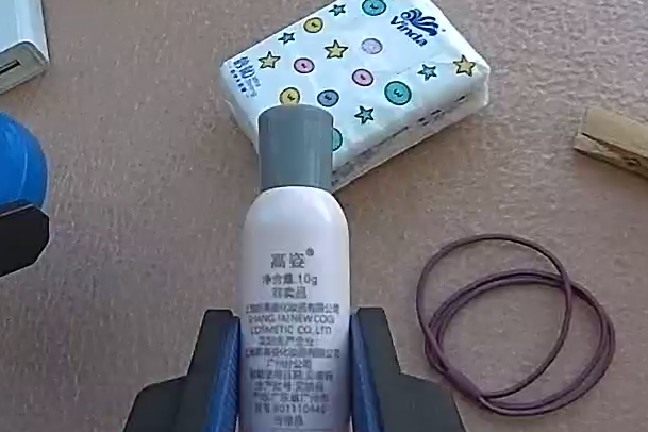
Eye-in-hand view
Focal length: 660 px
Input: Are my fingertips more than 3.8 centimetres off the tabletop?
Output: yep
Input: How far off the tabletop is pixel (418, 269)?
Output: It's 0.0 centimetres up.
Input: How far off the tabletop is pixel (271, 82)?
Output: It's 2.8 centimetres up.
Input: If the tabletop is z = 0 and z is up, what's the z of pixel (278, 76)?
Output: Its height is 2.8 centimetres.
